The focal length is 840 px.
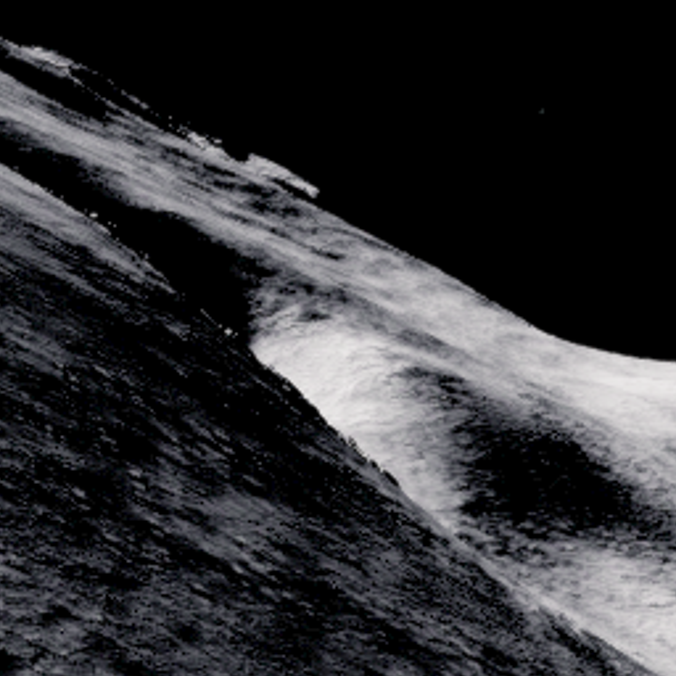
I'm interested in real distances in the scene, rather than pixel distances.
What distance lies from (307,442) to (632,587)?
57.6 meters

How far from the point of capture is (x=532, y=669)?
84.4 ft

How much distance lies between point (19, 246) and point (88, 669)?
55.0 feet

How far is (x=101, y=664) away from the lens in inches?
422

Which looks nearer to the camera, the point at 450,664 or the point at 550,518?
the point at 450,664

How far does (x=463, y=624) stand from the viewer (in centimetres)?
2453

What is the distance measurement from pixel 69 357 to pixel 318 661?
28.3ft

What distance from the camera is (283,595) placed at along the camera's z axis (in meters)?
17.1

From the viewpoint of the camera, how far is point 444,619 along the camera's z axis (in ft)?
77.7

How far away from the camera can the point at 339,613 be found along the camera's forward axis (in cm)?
1856

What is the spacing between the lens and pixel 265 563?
17782mm

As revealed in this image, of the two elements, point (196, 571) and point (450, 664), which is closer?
point (196, 571)

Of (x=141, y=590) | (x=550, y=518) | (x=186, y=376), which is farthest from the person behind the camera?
(x=550, y=518)

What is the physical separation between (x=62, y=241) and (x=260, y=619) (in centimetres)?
1739

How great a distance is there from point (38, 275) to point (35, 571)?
44.4ft

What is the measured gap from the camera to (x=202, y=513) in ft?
57.6

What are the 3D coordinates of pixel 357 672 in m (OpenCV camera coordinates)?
(0.22, 5.91, 16.66)

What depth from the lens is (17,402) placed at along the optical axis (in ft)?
50.5

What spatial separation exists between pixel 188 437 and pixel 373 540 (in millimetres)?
6923

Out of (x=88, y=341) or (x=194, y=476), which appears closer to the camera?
(x=194, y=476)

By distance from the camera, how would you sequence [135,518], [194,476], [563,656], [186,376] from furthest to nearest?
[563,656] → [186,376] → [194,476] → [135,518]

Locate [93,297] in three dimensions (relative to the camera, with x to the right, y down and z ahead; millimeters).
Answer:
(-7510, -1312, 25114)

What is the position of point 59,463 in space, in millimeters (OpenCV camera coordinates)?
(-4861, 2088, 14595)
